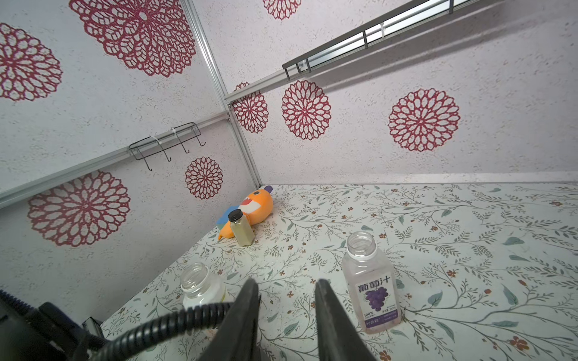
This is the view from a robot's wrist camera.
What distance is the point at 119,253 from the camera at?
Depth: 64.0 centimetres.
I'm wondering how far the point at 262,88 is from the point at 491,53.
67.4 centimetres
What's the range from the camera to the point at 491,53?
Somewhere near 45.0 centimetres.
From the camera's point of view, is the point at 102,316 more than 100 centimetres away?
no
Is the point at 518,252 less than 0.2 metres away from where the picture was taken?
no
